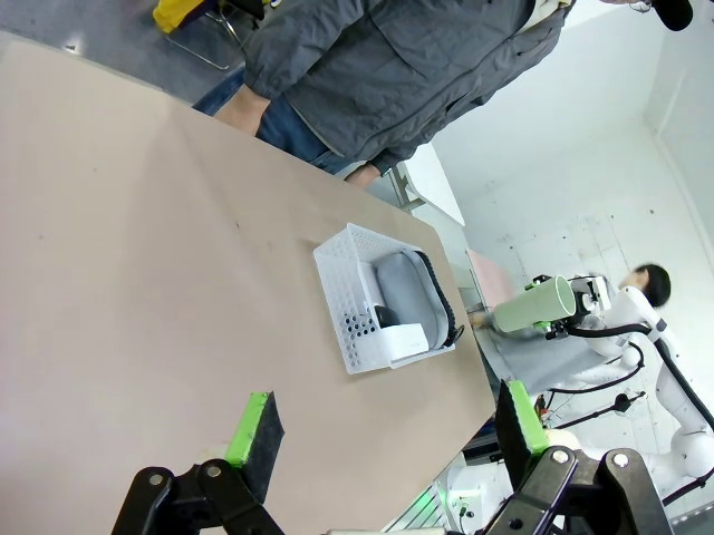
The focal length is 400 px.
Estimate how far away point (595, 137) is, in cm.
287.7
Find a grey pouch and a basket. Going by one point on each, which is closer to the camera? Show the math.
Grey pouch: pixel (413, 294), depth ≈ 71.2 cm
Basket: pixel (346, 256), depth ≈ 56.8 cm
Comparison: 56.8 < 71.2
Closer: basket
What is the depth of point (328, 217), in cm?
68.9
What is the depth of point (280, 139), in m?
0.748
